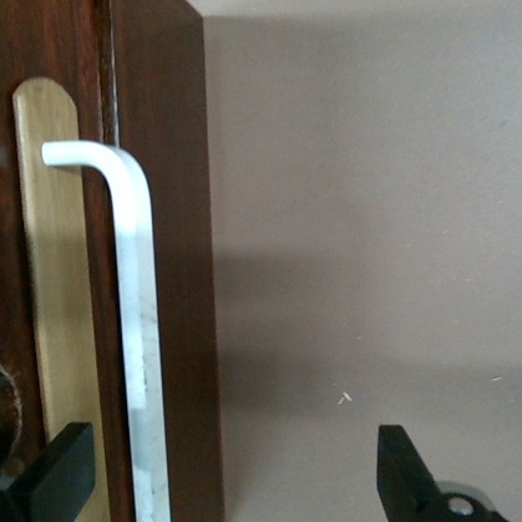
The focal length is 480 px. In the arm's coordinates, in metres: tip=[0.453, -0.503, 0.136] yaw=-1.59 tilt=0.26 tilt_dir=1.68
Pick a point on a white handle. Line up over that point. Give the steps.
White handle: at (121, 171)
Where the gripper would land: (307, 339)
Gap right in the picture: about -0.033 m
Gap up in the picture: about 0.094 m
Picture right, in the arm's axes = (cos(yaw), sin(yaw)) = (cos(-1.59), sin(-1.59)) = (-0.019, -1.000)
Picture up, in the arm's axes = (-sin(yaw), cos(yaw)) = (1.000, -0.019)
Move = gap right * picture right + gap up * picture up = -0.033 * (-0.019, -1.000) + 0.094 * (1.000, -0.019) = (0.095, 0.031) m
Target = tip + move = (0.453, -0.503) + (0.095, 0.031) = (0.548, -0.472) m
Length of the move = sqrt(0.095^2 + 0.031^2) = 0.100 m
Lined up already (within 0.02 m)? 0.100 >= 0.02, so no
